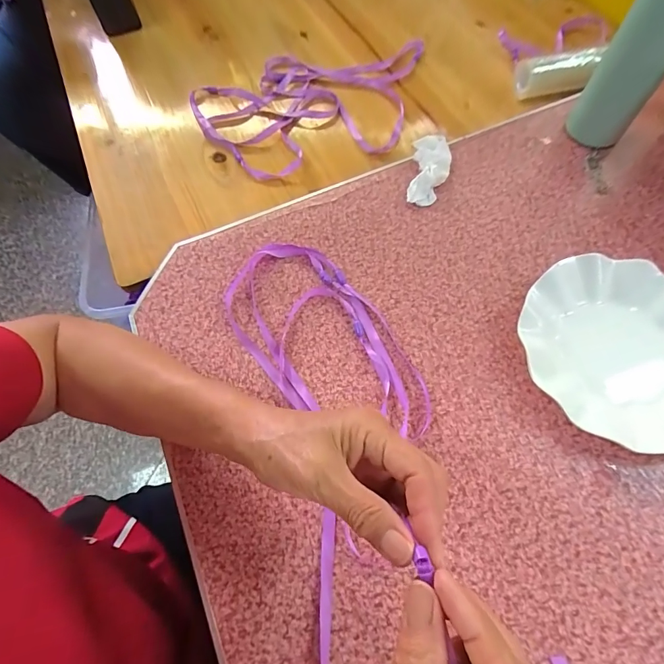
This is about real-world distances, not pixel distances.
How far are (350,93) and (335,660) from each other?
0.648 m

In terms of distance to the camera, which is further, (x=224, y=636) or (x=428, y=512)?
(x=224, y=636)

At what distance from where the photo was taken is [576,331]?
363 mm

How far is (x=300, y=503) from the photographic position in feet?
1.045

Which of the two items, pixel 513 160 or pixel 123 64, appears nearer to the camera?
pixel 513 160

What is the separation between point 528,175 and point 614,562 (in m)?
0.395

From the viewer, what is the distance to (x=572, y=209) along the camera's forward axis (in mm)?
432

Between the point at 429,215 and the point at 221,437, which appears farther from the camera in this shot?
the point at 429,215

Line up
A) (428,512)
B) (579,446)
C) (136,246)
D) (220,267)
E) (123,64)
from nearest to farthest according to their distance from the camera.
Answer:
(428,512), (579,446), (220,267), (136,246), (123,64)

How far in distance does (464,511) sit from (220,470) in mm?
207

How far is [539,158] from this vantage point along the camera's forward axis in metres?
0.462

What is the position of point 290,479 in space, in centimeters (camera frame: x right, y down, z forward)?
(-2.3, 8.4, 21.8)

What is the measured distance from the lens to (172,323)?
1.291 feet

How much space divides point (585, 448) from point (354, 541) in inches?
8.37

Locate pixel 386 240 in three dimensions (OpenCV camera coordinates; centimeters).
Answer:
(6.0, -10.1, 42.6)

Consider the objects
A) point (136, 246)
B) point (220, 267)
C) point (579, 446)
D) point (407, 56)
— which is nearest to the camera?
point (579, 446)

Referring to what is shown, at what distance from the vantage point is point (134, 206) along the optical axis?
507 mm

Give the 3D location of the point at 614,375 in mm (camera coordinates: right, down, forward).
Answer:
(255, 39, 346)

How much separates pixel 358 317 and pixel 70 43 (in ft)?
2.779

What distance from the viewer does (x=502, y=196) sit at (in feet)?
1.455

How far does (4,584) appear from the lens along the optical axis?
20.2 centimetres

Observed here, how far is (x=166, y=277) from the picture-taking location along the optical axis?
416 millimetres

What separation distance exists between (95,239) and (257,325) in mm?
1252
